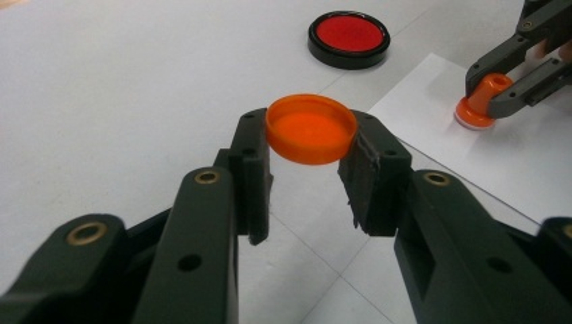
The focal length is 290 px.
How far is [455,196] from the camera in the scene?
0.071 metres

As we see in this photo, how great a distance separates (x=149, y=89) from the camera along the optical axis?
219 millimetres

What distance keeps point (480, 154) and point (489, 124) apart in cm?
2.3

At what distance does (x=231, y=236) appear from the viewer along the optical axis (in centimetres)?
6.1

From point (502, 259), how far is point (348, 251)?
0.101 metres

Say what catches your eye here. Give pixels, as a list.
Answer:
- orange cap (312,127)

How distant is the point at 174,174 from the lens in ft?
0.579

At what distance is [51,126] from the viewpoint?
0.196 metres

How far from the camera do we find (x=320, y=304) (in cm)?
13.7

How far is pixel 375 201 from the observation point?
0.287 feet

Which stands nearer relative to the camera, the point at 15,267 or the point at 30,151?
the point at 15,267

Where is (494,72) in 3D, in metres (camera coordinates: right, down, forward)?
(0.135, -0.058, 0.188)

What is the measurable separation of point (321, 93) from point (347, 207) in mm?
95

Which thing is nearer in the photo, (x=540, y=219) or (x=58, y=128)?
(x=540, y=219)

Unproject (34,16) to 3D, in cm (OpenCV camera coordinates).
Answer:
(-23.7, -13.7, 27.4)

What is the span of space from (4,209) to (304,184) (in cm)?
16.7

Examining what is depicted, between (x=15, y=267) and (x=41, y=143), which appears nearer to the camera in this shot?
(x=15, y=267)

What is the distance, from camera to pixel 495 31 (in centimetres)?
27.8
